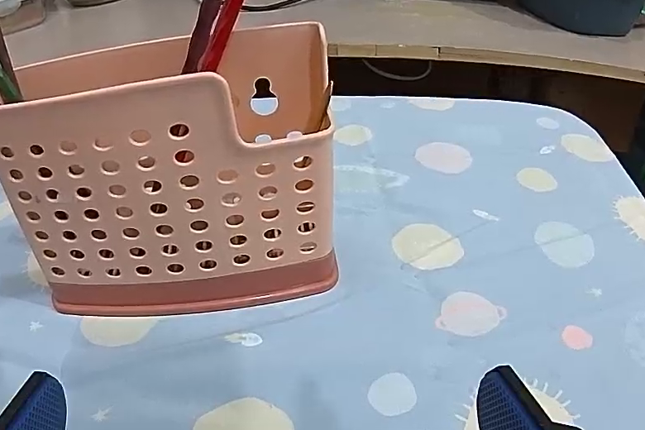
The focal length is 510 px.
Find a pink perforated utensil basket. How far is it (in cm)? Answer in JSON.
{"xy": [147, 196], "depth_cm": 25.6}
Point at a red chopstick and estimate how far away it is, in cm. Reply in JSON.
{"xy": [217, 46], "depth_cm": 24.8}
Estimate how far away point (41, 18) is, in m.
0.736
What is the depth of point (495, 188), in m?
0.373
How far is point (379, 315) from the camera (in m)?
0.291
